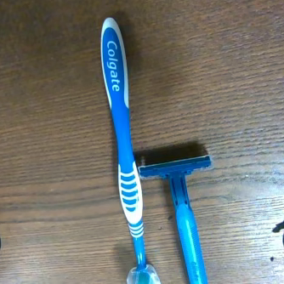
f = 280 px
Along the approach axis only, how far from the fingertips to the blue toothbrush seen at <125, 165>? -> To be level with the blue toothbrush seen at <125, 165>, the gripper must still advance 2.5 in.
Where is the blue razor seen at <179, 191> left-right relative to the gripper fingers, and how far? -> The lateral shift required before the jaws line up with the blue razor seen at <179, 191> is 1.1 in right.
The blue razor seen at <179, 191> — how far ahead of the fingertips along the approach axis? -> Counting only the direction the gripper points, the blue razor seen at <179, 191> is ahead of the jaw tips by 2.1 in.
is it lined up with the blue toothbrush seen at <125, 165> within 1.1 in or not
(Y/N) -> Y.
